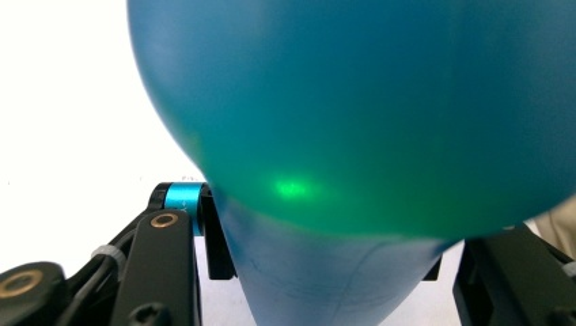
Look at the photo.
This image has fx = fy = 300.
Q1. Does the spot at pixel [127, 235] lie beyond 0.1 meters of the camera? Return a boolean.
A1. False

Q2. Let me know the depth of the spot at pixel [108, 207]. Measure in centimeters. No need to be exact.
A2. Around 20 centimeters.

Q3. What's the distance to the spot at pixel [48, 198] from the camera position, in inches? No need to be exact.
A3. Around 8 inches.

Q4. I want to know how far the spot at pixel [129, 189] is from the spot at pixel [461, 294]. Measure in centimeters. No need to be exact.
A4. Around 20 centimeters.

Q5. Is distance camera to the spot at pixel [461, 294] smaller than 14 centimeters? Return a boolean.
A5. True

